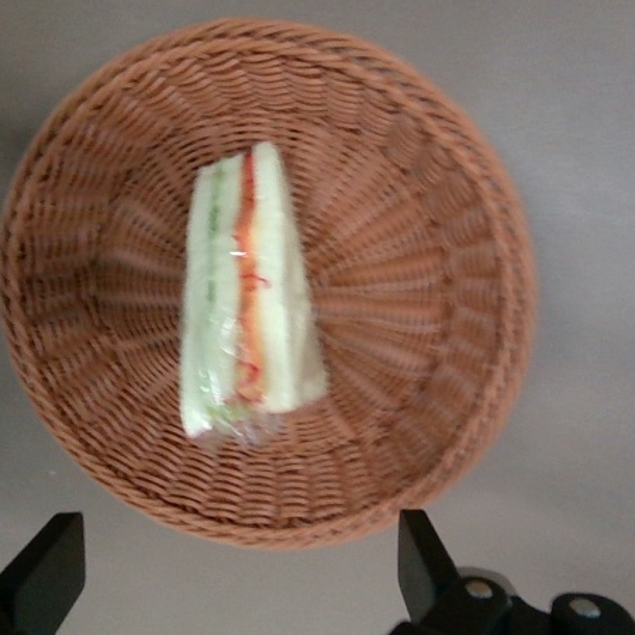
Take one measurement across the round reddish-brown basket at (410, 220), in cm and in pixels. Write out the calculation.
True size ≈ 29.0 cm
Edges: (266, 21), (266, 547)
Apparent size = 547 - 21 = 526 px
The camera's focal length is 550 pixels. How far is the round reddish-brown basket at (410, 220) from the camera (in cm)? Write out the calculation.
Depth = focal length × true size / apparent size = 550 × 29.0 / 526 = 30.3 cm
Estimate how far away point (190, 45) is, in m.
0.26
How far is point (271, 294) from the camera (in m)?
0.25
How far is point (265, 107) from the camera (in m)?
0.31
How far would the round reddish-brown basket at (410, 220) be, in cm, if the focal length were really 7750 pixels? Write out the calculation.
Depth = focal length × true size / apparent size = 7750 × 29.0 / 526 = 427.3 cm
